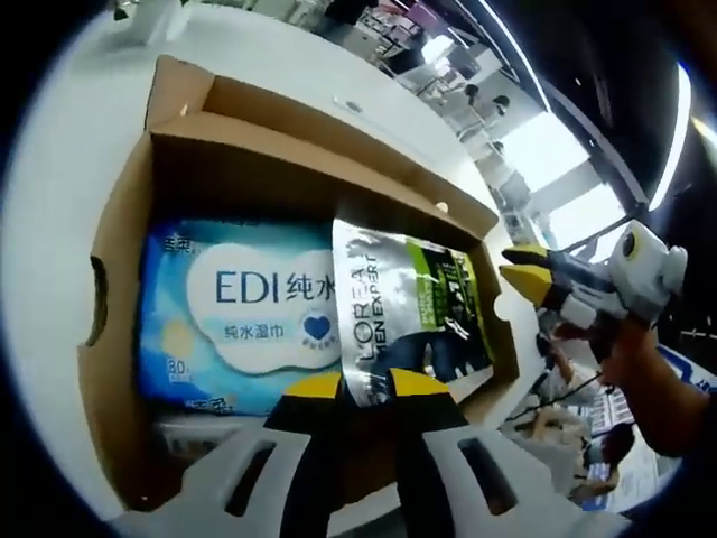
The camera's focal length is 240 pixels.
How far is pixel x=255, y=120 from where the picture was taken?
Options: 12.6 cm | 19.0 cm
19.0 cm
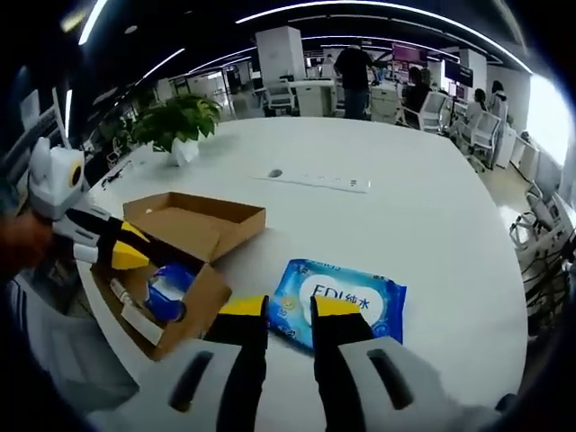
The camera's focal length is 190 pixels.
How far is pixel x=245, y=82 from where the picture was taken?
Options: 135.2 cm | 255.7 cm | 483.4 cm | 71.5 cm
483.4 cm
